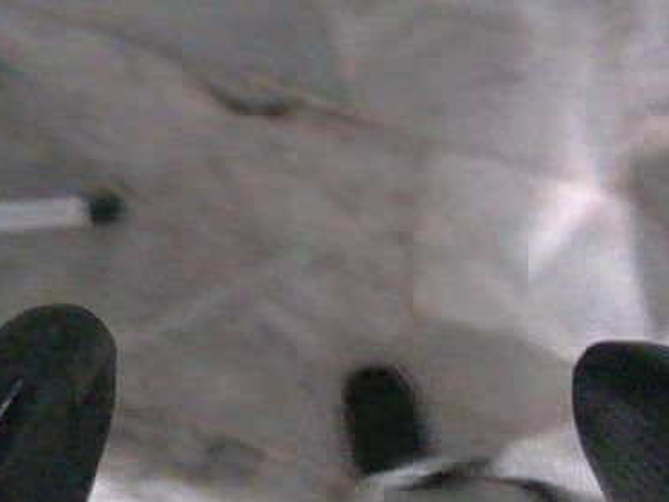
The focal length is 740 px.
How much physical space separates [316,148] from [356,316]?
155 millimetres

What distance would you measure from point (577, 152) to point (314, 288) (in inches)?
10.32

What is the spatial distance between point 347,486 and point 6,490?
605mm

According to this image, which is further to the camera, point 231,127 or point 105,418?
point 231,127

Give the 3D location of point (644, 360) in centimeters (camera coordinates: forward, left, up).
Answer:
(9.8, -4.1, -1.5)

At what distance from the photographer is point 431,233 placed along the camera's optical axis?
661 millimetres

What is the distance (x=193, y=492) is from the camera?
0.637m

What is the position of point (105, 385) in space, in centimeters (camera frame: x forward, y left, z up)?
(9.5, 3.0, -1.8)

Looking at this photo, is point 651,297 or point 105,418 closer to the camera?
point 105,418

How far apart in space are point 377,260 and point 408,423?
5.70 inches

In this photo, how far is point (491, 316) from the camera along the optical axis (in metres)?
0.655

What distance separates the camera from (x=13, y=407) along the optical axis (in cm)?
6.9

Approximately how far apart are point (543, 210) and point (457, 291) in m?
0.105

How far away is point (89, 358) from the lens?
88mm

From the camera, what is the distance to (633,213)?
66.5 centimetres

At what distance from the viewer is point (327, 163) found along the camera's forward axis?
66.8 cm

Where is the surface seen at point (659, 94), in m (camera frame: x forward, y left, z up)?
(0.673, -0.286, 0.136)

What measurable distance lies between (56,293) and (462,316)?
38.2cm

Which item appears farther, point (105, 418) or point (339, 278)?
point (339, 278)

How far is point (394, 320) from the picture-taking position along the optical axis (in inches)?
25.71

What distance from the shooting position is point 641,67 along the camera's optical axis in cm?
67.6
